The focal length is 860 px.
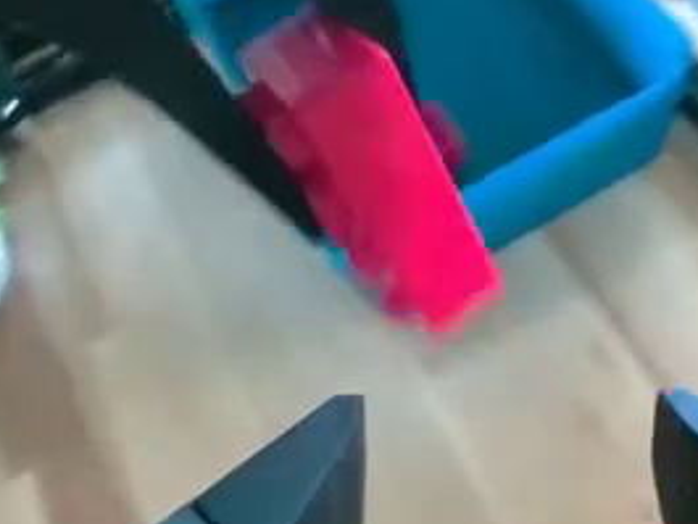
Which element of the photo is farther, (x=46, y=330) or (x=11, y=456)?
(x=46, y=330)

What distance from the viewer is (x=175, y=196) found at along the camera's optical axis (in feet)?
1.554

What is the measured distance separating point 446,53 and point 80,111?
0.221 metres

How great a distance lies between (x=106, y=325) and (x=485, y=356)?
0.193 metres

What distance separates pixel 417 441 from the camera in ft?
1.200

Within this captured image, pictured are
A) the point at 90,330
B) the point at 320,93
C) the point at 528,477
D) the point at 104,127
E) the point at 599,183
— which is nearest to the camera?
the point at 320,93

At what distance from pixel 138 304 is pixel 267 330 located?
0.073 meters

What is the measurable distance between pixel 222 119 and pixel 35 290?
0.314 m

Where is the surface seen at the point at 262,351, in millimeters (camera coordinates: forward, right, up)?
(410, -40, -43)

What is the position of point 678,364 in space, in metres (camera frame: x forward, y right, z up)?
(0.352, 0.141, -0.044)

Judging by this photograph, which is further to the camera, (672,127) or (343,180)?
(672,127)

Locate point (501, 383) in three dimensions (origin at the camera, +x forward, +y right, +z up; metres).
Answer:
(0.369, 0.068, -0.053)

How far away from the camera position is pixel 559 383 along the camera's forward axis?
362 mm

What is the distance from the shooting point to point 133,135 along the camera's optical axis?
505mm

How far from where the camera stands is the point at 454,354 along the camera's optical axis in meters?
0.382

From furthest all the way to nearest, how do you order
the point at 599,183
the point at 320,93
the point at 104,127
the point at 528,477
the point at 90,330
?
the point at 104,127, the point at 90,330, the point at 599,183, the point at 528,477, the point at 320,93

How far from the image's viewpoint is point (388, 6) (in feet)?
0.614

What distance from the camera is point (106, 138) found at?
509 mm

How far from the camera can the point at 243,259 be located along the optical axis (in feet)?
1.444

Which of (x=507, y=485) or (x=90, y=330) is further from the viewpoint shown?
(x=90, y=330)

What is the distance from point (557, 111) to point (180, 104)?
0.290 metres

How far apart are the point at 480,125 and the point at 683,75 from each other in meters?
0.115

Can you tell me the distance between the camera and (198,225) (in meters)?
0.459
